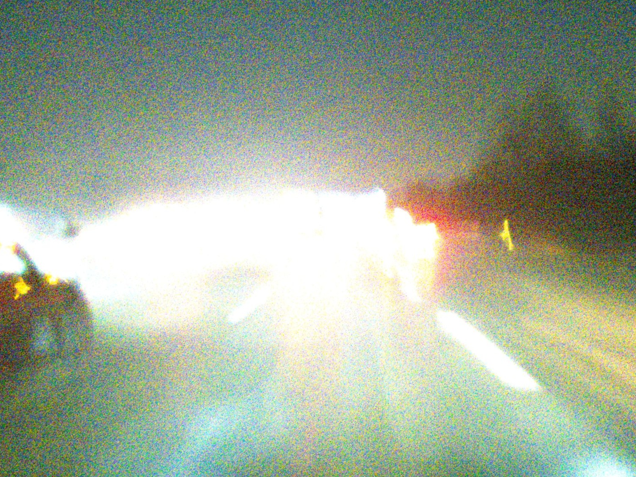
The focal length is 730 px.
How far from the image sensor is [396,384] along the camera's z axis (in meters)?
7.35

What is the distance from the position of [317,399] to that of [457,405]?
1.31m

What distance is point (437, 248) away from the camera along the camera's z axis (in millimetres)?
41964

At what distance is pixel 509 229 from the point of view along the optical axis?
2347 inches

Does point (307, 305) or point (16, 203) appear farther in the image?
point (16, 203)

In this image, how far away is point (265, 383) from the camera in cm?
742

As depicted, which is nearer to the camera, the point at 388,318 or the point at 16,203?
the point at 388,318

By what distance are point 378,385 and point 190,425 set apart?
6.89ft

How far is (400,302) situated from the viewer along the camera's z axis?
15.4 m

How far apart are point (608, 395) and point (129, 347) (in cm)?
576

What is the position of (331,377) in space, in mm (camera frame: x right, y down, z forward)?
(147, 1386, 7679)

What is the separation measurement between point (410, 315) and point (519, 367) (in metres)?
5.02

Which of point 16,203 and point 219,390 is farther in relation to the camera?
point 16,203

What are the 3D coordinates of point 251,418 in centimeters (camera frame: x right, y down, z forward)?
(-56, 144, 623)

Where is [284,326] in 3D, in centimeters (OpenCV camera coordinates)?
(-53, 134, 1183)

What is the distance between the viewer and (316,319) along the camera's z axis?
12.4m

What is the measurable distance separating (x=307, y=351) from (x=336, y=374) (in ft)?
4.55

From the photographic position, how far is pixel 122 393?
7.04 m

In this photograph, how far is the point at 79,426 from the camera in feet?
19.3

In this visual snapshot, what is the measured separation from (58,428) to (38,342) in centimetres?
160

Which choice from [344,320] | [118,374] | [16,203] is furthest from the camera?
[16,203]

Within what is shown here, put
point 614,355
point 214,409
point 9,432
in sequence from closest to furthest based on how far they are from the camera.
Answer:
point 9,432 → point 214,409 → point 614,355

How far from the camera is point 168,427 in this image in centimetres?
579
